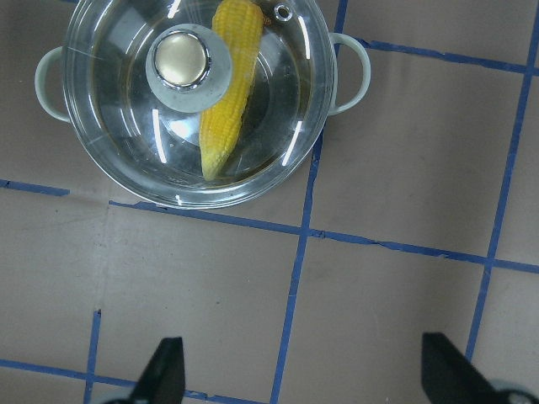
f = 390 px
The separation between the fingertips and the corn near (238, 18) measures 32.2cm.
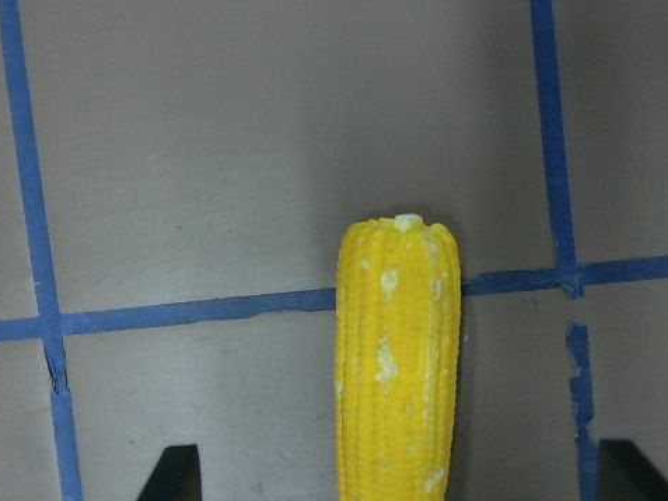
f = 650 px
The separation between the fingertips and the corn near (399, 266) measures 10.0cm.
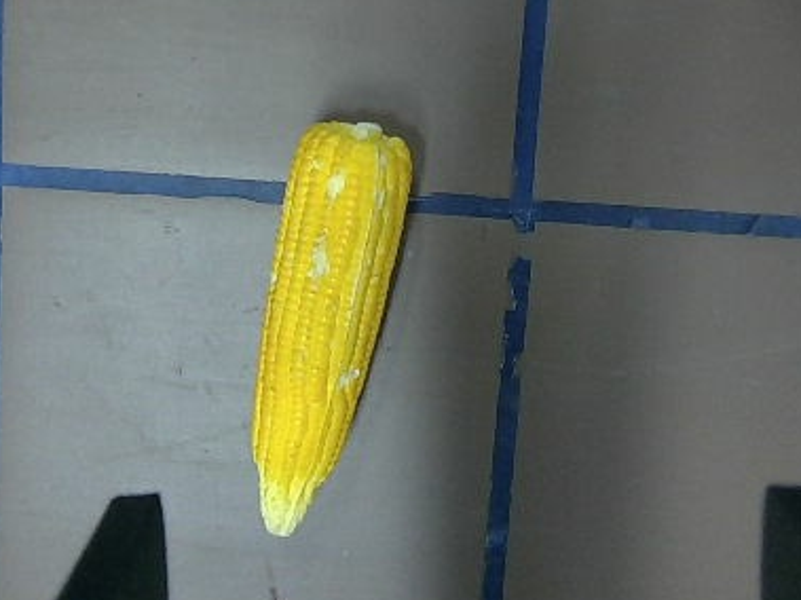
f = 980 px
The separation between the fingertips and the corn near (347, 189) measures 23.9cm.
